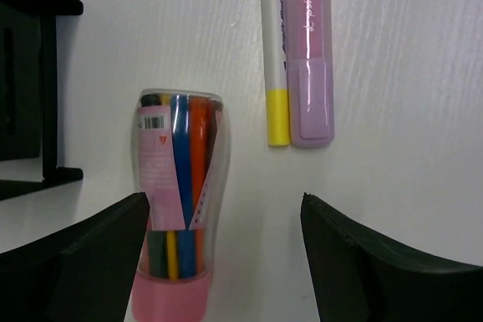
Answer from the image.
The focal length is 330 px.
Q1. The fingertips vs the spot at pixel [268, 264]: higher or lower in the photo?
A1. The fingertips are higher in the photo.

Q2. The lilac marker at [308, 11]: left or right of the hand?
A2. Confirmed: right.

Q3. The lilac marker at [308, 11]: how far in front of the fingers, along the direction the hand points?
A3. 98 mm more.

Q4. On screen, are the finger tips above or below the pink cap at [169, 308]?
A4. In the photo, the finger tips are above the pink cap at [169, 308].

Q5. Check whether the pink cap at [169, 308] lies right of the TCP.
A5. No

